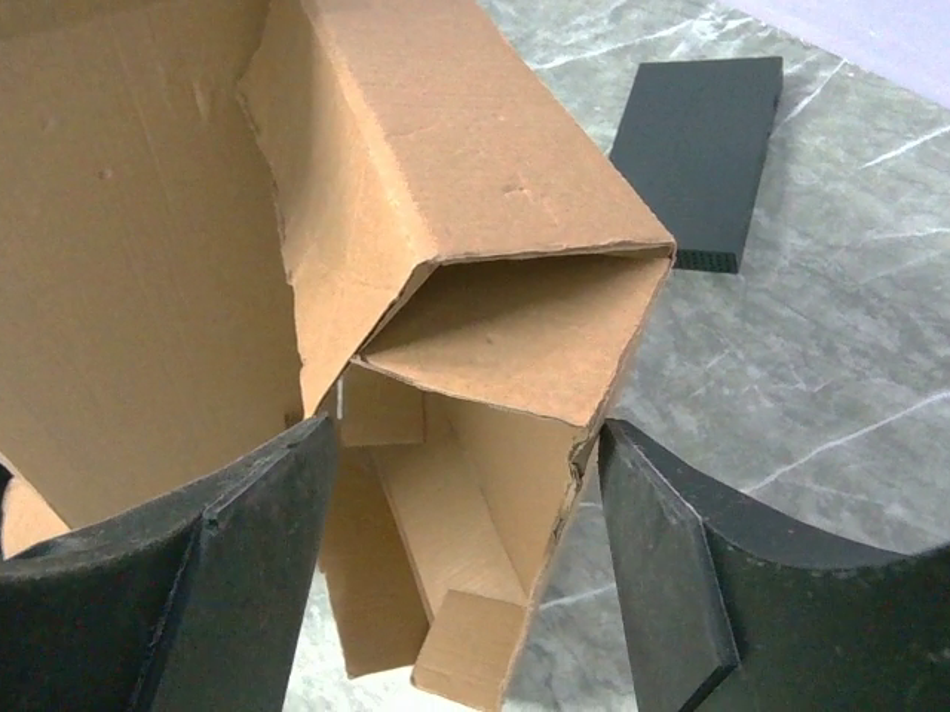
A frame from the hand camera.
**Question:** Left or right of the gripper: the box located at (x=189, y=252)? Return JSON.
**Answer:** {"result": "left"}

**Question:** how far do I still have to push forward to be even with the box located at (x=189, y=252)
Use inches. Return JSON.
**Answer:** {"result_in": 5.1}

